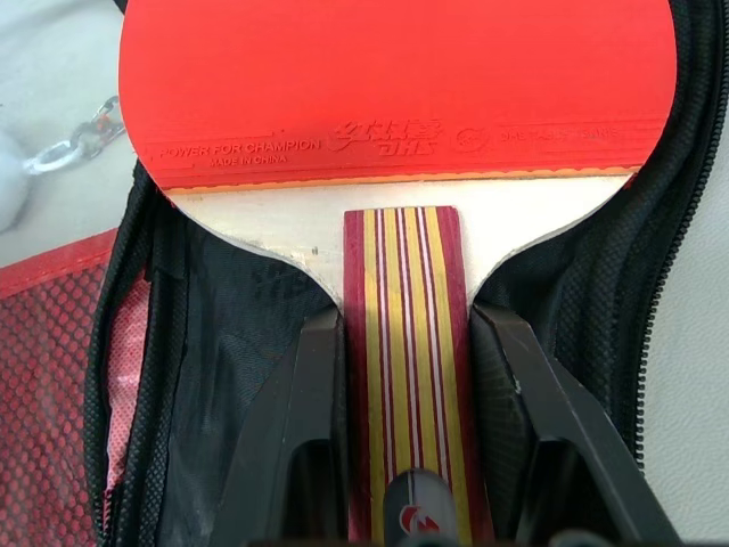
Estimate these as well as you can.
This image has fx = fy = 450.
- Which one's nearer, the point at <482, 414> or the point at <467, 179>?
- the point at <482, 414>
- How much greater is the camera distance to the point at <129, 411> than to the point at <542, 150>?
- 26 mm
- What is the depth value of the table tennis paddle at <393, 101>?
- 105 mm
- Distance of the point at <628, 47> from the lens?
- 104 mm
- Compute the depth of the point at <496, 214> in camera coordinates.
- 99 mm
